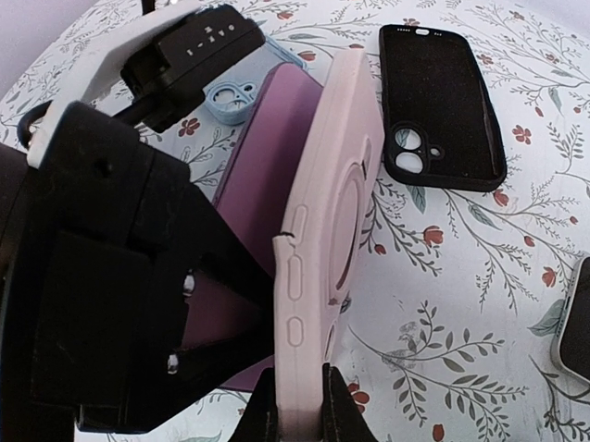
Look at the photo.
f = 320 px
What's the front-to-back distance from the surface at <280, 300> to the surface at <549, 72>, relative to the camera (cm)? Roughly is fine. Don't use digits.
Twelve centimetres

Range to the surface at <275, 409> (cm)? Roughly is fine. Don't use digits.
Seven centimetres

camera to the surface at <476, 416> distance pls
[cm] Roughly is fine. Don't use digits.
Twelve centimetres

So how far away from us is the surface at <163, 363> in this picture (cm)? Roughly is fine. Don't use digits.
Seven centimetres

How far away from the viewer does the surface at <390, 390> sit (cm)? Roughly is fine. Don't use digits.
Thirteen centimetres

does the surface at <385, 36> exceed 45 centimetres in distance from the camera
No

